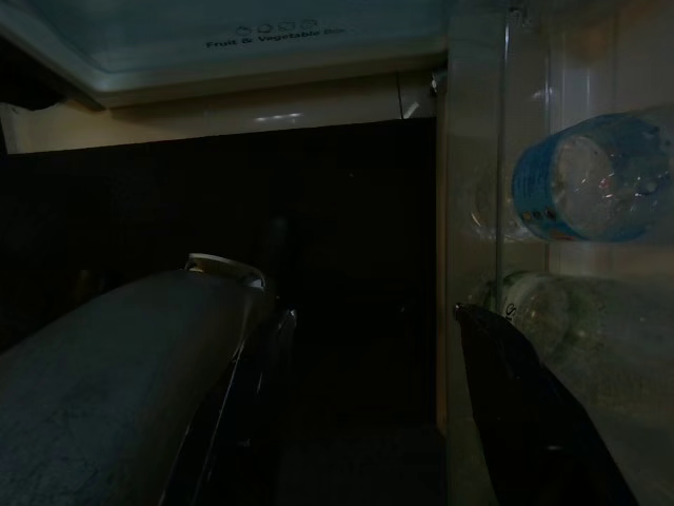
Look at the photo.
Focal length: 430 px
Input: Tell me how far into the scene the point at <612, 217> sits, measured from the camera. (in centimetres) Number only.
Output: 18.0
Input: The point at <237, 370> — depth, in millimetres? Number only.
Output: 80
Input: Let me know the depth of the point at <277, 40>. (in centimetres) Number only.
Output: 41.5
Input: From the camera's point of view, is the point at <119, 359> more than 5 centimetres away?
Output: Yes
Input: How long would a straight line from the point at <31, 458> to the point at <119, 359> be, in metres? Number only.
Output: 0.031
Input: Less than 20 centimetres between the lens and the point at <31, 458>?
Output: Yes
